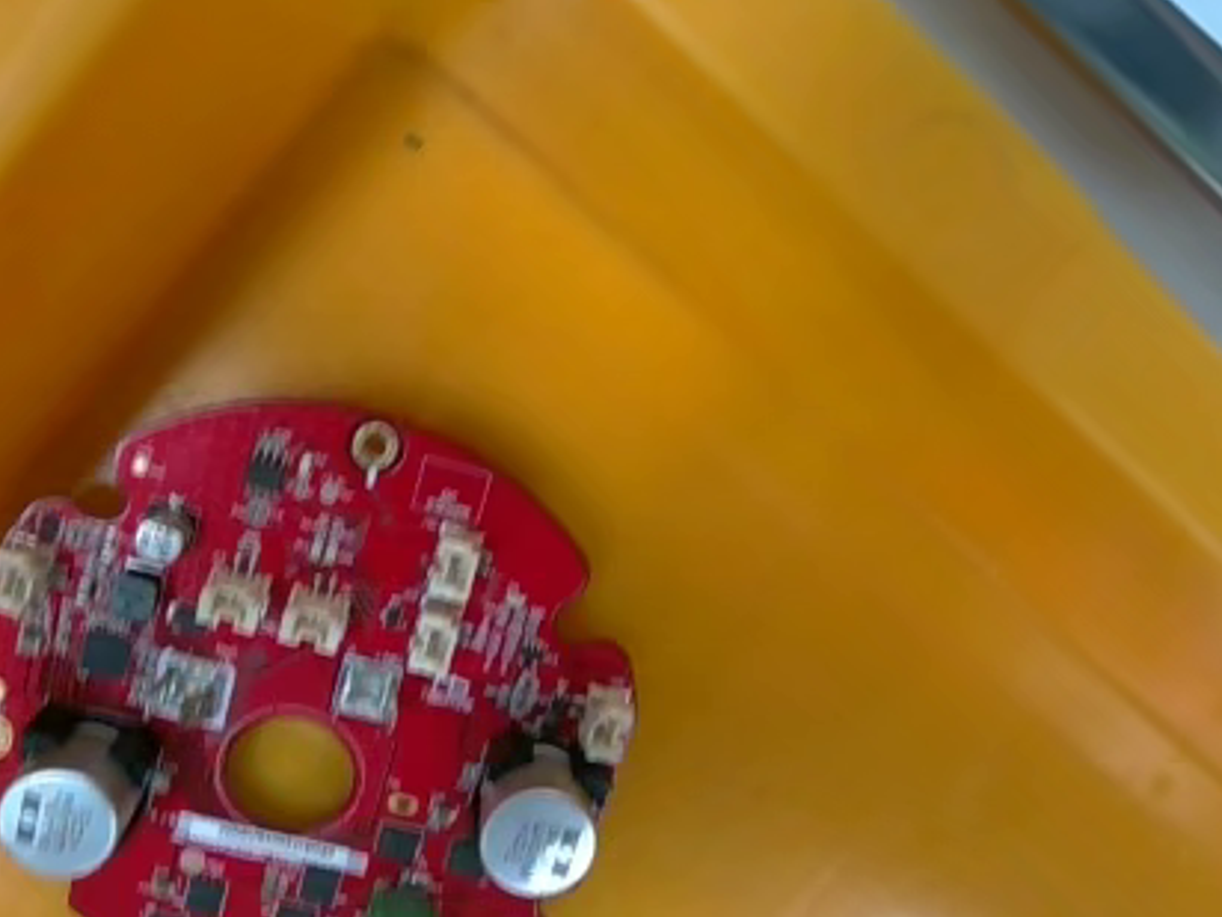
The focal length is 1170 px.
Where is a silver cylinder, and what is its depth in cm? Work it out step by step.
Pixel: (538, 826)
Edge pixels: (538, 746), (538, 897)
Size in pixels = 897 - 746 = 151 px
Real size: about 2.0 cm
Depth = focal length * real size / size in pixels = 1170 * 2.0 / 151 = 15.5 cm
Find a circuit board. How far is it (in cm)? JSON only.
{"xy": [422, 609], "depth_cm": 15.7}
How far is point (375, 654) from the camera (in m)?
0.16
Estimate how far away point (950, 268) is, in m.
0.11
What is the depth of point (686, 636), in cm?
17.8
